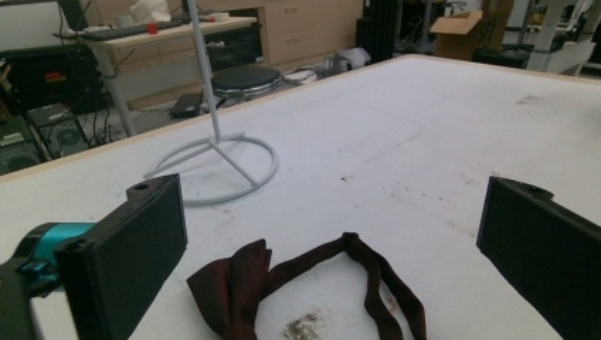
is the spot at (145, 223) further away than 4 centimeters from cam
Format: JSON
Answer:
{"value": true}
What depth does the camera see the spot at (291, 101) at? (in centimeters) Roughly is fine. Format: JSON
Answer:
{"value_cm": 50}
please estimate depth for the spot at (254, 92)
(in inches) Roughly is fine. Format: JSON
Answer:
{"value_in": 51}
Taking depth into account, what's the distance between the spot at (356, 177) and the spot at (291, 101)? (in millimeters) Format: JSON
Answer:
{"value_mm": 242}
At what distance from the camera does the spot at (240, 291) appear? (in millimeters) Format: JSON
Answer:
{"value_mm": 176}
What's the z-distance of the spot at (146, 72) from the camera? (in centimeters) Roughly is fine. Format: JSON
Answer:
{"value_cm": 167}
